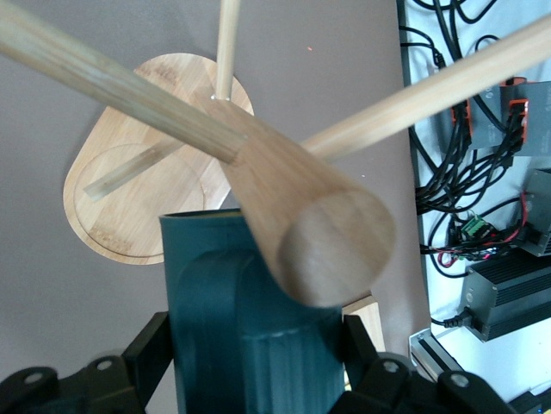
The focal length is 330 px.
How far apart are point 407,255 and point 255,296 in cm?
41.2

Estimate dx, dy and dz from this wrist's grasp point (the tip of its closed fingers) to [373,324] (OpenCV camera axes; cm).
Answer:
(14.9, 10.4, 32.3)

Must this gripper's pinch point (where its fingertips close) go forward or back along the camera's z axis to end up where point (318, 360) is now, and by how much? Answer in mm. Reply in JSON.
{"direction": "back", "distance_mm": 41}

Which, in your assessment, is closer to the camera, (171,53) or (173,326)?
(173,326)

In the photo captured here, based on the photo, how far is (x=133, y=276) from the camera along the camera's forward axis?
36.4 centimetres

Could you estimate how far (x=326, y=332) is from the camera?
0.127 meters

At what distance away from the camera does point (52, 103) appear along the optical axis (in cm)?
28.0

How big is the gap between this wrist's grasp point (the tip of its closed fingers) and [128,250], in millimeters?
228

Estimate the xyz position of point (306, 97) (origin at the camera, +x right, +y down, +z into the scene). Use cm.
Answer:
(2.9, -11.6, 34.1)

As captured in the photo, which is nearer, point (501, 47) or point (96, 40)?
point (501, 47)

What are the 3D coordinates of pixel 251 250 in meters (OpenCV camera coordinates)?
(-0.009, 0.013, 0.111)

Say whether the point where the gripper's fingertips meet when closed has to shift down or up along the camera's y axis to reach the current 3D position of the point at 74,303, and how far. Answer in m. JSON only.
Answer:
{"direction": "down", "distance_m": 0.037}

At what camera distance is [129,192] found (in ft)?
1.043

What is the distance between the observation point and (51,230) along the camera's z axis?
0.321 meters

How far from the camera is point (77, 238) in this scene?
33.1cm

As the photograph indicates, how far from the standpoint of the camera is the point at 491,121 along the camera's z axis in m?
0.350

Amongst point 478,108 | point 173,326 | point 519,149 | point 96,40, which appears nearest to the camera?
point 173,326

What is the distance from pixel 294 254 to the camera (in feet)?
0.191

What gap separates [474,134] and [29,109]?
44.8 cm

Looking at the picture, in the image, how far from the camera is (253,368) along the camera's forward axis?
109 millimetres

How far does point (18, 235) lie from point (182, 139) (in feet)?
1.042

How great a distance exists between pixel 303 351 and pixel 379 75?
0.322 metres

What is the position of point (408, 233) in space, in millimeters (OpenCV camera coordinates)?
(178, 31, 456)

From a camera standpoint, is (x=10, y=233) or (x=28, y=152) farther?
(x=10, y=233)

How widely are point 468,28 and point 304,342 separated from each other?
16.09 inches

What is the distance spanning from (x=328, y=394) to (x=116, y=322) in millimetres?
329

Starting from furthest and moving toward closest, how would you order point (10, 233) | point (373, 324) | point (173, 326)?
point (373, 324), point (10, 233), point (173, 326)
